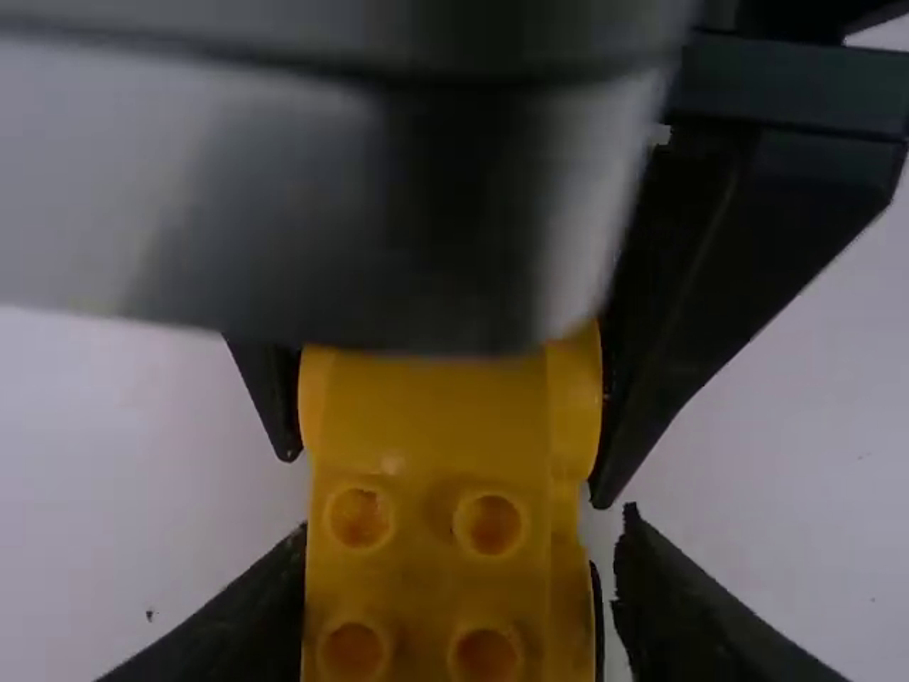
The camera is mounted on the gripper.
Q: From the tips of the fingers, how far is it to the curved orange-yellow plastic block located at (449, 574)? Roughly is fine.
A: approximately 2 cm
